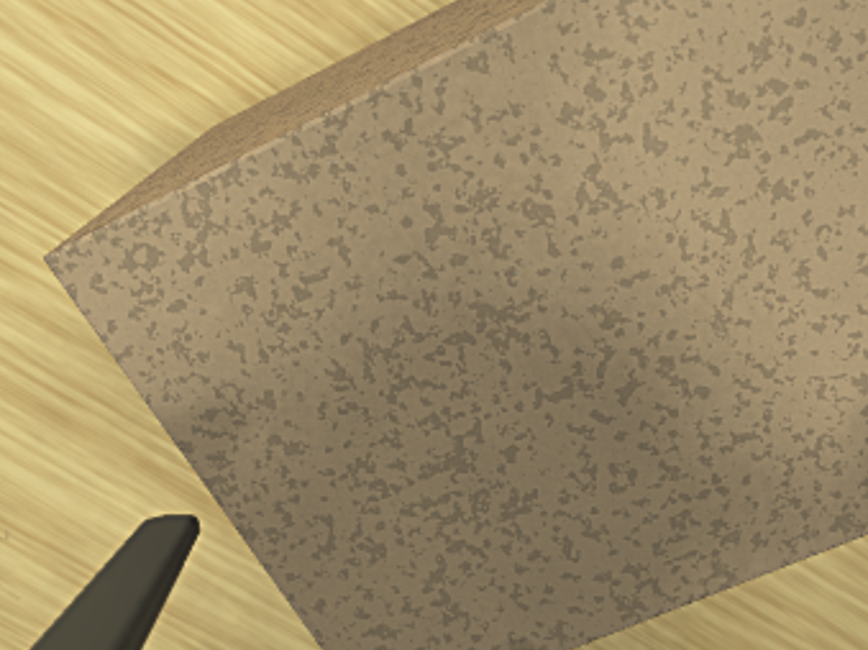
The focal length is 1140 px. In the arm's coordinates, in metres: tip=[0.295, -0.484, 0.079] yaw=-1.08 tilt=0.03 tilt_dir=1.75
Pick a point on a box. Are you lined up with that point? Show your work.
Box: at (582, 293)
Where the gripper would land: (580, 370)
Gap right in the image ~ 0.001 m
Gap up in the image ~ 0.014 m
Image right, in the arm's axes = (cos(yaw), sin(yaw)) = (cos(-1.08), sin(-1.08)) = (0.471, -0.882)
Image up, in the arm's axes = (-sin(yaw), cos(yaw)) = (0.882, 0.471)
Move = gap right * image right + gap up * image up = 0.001 * (0.471, -0.882) + 0.014 * (0.882, 0.471) = (0.013, 0.006) m
New position = tip + move = (0.295, -0.484) + (0.013, 0.006) = (0.308, -0.478) m
Length of the move = sqrt(0.013**2 + 0.006**2) = 0.014 m
Lined up (within 0.02 m)? 0.014 < 0.02, so yes
